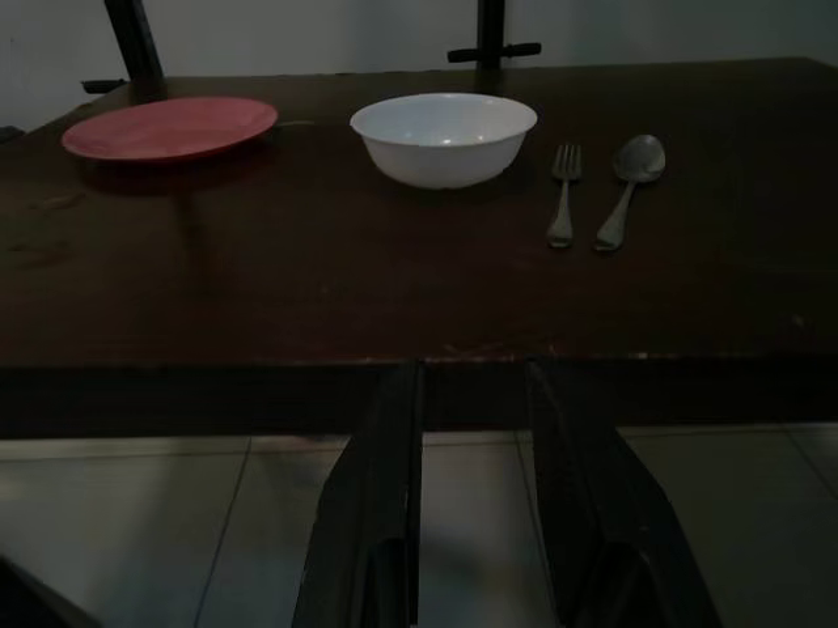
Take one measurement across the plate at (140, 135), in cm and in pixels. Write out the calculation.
Physical size ≈ 18.5 cm
Opposite edges: (65, 148), (277, 113)
Apparent size = sqrt((277 - 65)^2 + (148 - 113)^2) = 215 px
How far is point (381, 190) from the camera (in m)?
0.402
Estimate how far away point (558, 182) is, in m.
0.398
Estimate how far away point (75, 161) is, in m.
0.482
